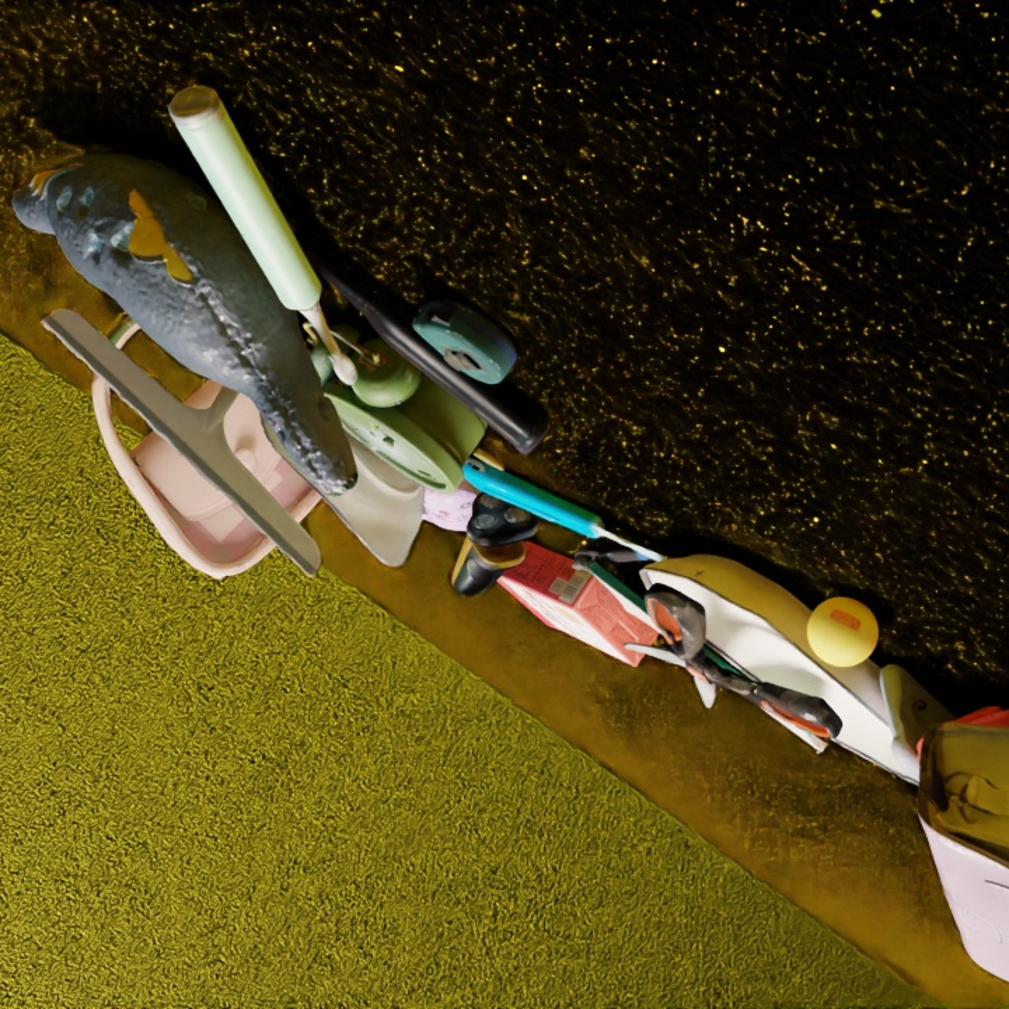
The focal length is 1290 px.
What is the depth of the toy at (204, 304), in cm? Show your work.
Edges: (26, 183), (356, 480)
True size across the view ≈ 28.2 cm
Size in the image = √((356 − 26)² + (480 − 183)²) = 444 px
Distance = focal length × true size ÷ size in the image = 1290 × 28.2 ÷ 444 = 81.9 cm
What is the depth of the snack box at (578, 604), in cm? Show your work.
Edges: (513, 567), (643, 661)
True size across the view ≈ 14.8 cm
Size in the image = √((643 − 513)² + (661 − 567)²) = 160 px
Distance = focal length × true size ÷ size in the image = 1290 × 14.8 ÷ 160 = 119.3 cm
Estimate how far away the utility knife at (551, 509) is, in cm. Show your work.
Edges: (462, 467), (660, 560)
True size across the view ≈ 16.4 cm
Size in the image = √((660 − 462)² + (560 − 467)²) = 219 px
Distance = focal length × true size ÷ size in the image = 1290 × 16.4 ÷ 219 = 96.6 cm
